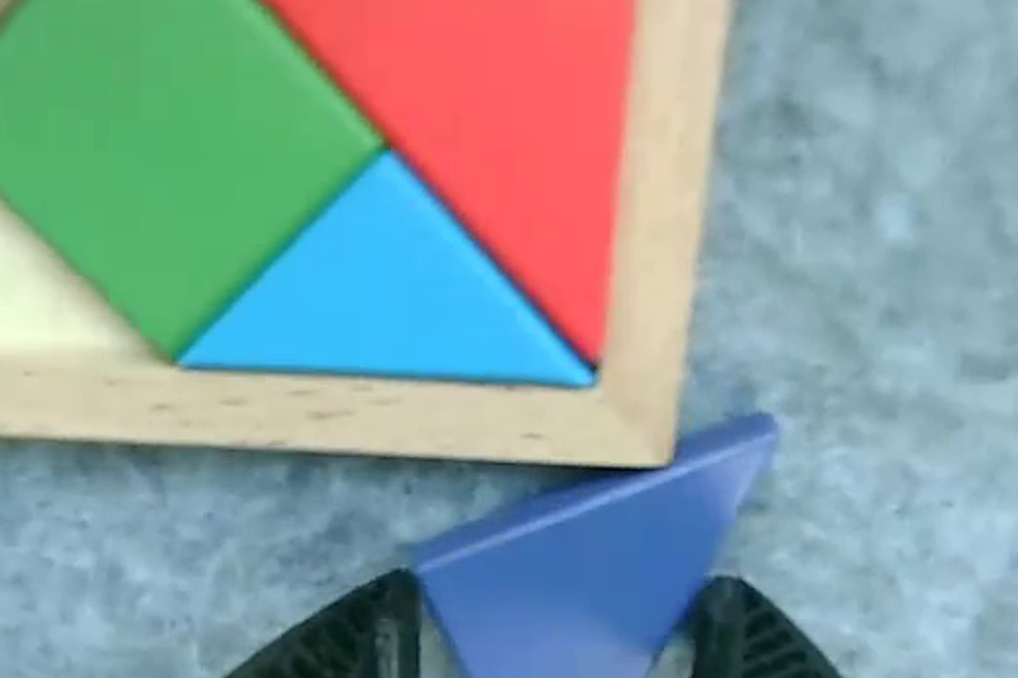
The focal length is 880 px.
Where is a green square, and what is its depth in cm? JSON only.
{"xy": [143, 110], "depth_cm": 9.1}
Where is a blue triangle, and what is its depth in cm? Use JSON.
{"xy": [385, 290], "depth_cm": 9.7}
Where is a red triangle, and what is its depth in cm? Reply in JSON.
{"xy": [485, 65], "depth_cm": 8.9}
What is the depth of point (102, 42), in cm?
8.9
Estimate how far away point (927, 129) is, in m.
0.10
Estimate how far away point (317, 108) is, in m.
0.09
